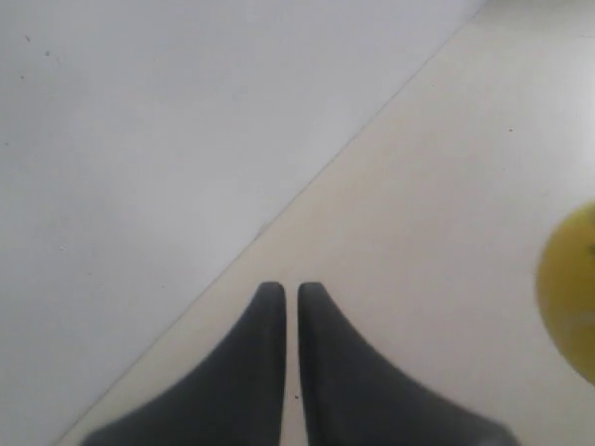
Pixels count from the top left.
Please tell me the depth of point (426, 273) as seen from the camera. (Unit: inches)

About 18.0 inches

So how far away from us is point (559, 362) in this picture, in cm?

About 38.3 centimeters

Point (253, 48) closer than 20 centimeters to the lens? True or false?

False

